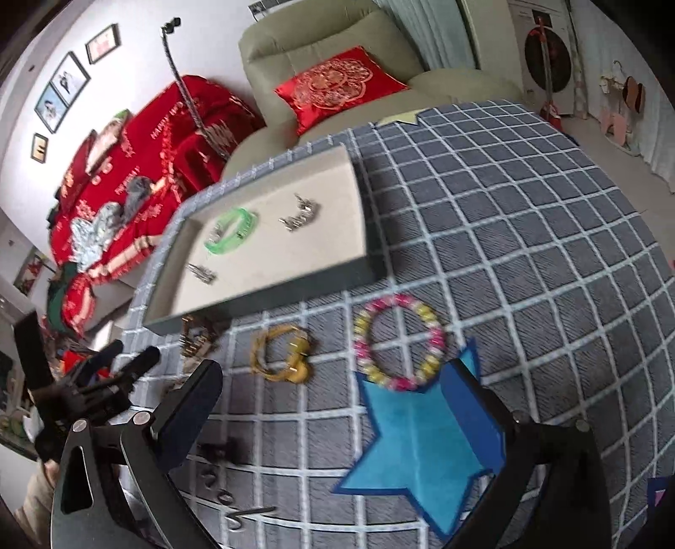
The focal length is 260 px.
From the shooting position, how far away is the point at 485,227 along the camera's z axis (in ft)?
0.638

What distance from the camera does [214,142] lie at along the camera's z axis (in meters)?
0.790

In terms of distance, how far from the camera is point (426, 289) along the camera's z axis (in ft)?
0.619

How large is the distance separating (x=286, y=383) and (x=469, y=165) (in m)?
0.294

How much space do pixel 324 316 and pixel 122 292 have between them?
1.707 meters

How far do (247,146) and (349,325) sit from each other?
80.7cm

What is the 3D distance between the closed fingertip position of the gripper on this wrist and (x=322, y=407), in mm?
63

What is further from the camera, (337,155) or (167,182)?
(167,182)

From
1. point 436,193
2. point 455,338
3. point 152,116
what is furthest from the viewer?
point 152,116

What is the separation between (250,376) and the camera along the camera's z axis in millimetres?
207

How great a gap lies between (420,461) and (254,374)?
0.148 meters

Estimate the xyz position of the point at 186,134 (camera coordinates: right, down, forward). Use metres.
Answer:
(-0.627, -0.673, 0.857)

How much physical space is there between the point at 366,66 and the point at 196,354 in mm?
1038

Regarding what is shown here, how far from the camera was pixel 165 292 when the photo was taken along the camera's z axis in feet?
1.036

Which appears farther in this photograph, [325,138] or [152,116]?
[152,116]

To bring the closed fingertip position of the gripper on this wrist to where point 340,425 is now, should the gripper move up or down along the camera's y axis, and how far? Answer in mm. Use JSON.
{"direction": "down", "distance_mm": 56}

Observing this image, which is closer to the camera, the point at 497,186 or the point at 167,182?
the point at 497,186

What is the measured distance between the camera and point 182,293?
0.313 m

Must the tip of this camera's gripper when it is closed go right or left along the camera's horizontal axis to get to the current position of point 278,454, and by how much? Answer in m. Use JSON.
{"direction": "left", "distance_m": 0.040}

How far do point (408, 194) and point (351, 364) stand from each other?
0.182 metres

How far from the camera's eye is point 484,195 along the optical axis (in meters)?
0.212

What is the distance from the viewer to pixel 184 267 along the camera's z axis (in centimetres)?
34.9

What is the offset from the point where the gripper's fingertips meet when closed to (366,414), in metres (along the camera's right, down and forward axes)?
(0.023, 0.047, 0.028)

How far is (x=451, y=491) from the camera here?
10.7 cm

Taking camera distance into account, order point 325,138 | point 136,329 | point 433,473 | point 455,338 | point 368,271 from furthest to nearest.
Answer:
1. point 325,138
2. point 136,329
3. point 368,271
4. point 455,338
5. point 433,473

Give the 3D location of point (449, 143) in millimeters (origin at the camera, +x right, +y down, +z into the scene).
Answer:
(157, -192, 279)

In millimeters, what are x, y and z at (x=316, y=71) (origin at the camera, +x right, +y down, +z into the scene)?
(-55, -841, 744)
